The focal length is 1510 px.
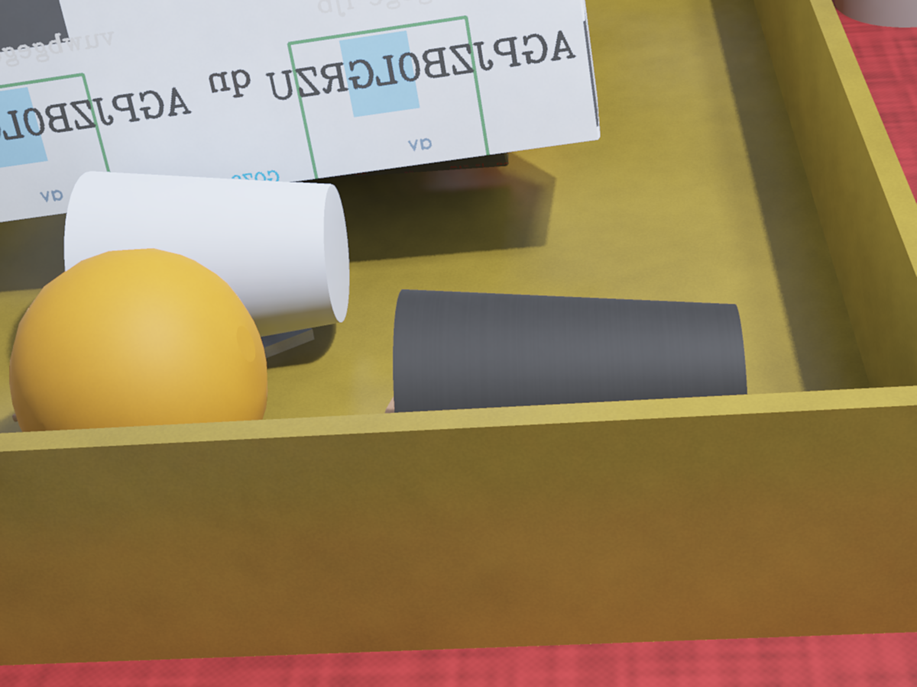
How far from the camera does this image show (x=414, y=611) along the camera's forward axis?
1.322 ft

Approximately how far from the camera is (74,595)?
0.406 m

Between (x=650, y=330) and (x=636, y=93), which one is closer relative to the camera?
(x=650, y=330)

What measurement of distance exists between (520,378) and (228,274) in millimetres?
130

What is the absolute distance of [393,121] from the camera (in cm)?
52.9

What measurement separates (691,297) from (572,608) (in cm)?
17.2

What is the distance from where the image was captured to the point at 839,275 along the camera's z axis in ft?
1.751

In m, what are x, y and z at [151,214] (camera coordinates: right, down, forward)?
(-0.101, -0.043, 0.497)

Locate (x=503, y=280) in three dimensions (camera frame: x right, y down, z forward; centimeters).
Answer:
(1.7, -2.3, 56.0)

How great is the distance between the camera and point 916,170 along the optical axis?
604mm

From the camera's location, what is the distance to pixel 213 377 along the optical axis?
1.418ft

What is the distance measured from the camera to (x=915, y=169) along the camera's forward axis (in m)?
0.604

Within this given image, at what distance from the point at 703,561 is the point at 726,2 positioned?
44.2 cm

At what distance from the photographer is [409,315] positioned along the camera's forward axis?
16.45 inches

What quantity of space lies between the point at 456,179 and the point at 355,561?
270 mm

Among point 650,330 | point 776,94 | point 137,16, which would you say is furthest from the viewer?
point 776,94

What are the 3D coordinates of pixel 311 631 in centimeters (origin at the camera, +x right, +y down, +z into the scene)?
(-4.0, 7.8, 40.9)

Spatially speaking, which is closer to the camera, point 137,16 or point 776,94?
point 137,16

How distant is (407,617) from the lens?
1.326ft

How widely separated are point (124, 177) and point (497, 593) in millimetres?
208

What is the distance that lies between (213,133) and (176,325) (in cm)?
12.8

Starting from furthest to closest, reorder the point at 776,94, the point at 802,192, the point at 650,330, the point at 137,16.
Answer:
1. the point at 776,94
2. the point at 802,192
3. the point at 137,16
4. the point at 650,330
